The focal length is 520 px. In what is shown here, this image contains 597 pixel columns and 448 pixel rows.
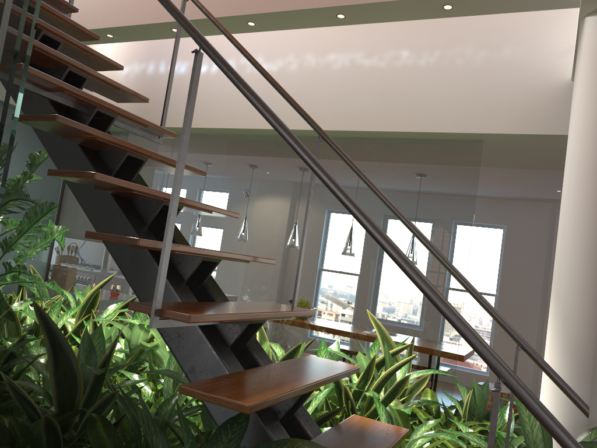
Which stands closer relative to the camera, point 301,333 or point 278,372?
point 278,372

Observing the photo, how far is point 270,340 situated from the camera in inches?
142

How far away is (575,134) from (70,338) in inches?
116

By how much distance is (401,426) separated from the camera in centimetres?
232

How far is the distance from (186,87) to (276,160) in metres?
0.98

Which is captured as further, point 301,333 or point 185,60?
point 185,60

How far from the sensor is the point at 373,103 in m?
3.36

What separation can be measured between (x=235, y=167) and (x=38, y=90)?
2.17 m

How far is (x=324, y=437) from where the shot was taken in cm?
152

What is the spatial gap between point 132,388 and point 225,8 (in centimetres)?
218

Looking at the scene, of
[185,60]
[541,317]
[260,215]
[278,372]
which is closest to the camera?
[278,372]

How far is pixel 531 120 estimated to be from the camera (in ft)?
9.63

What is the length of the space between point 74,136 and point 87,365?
0.82 m

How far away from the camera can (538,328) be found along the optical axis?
7.02 meters

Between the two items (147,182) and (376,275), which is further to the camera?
(147,182)

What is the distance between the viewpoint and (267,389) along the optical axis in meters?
1.31

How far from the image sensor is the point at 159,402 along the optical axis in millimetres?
2498

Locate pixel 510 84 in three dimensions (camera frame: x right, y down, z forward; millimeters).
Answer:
(1235, -814, 3014)

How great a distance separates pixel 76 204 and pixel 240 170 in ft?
5.60

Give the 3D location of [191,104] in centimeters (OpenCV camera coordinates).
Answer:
(-27, -31, 132)

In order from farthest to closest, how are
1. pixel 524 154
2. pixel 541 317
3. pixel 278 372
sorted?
pixel 541 317, pixel 524 154, pixel 278 372

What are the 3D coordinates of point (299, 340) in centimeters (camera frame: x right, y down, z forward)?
(1, 80, 352)

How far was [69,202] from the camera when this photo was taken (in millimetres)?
4649
